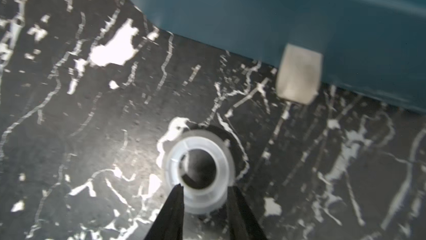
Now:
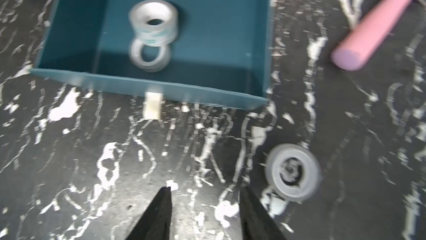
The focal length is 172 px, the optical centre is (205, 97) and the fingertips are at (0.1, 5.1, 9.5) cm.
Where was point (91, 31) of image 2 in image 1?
out of view
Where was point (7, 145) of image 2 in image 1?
[28, 87]
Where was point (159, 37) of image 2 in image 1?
out of view
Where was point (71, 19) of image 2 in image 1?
out of view
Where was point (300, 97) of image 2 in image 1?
out of view
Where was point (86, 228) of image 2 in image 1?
[132, 232]
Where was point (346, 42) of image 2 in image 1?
out of view
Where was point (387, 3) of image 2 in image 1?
out of view
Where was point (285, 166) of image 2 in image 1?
out of view
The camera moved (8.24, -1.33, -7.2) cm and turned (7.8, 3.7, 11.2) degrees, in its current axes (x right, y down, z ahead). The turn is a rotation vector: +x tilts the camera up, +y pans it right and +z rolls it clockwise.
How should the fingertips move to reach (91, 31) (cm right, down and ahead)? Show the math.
Same point in image 1: out of view, so can't triangulate
Depth by eye ~ 19.0 cm
Right of the camera ~ -12.7 cm
Down from the camera ~ -6.9 cm
Offset = (right, down, depth) - fingertips = (-12.7, -6.9, 19.0) - (0.1, 5.1, 9.5) = (-12.8, -12.0, 9.5) cm
Would the fingertips close on that exact spot? no
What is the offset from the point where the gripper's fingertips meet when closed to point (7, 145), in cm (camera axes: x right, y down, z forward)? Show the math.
Same point in image 1: (28, 87)
Lens distortion: small
Without the rotation = (28, 87) rotated by (-7.8, -3.7, -11.2) degrees = (4, 149)
Shift in y = 149 - 145 = 4 px, too small to triangulate
Depth by eye ~ 19.4 cm
Right of the camera ~ -22.6 cm
Down from the camera ~ 5.1 cm
Offset = (right, down, depth) - fingertips = (-22.6, 5.1, 19.4) - (0.1, 5.1, 9.5) = (-22.7, 0.0, 9.9) cm
Would the fingertips close on that exact spot? no
